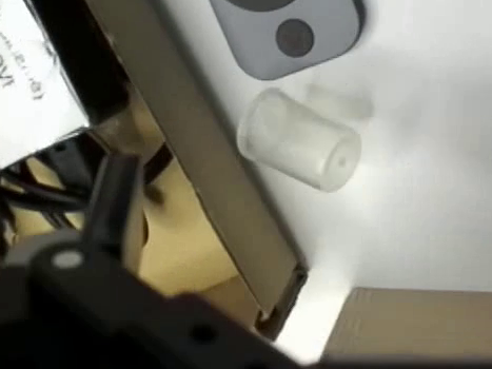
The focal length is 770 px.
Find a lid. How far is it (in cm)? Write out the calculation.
Pixel: (298, 138)
Edges: (244, 116), (355, 167)
Span in pixels = √((355 - 244)² + (167 - 116)²) = 122 px
Actual span ≈ 4.3 cm
Distance = focal length · actual span / span in pixels = 770 · 4.3 / 122 = 27.1 cm
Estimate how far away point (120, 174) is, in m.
0.144
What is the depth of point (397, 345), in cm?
24.2
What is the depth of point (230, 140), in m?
0.281
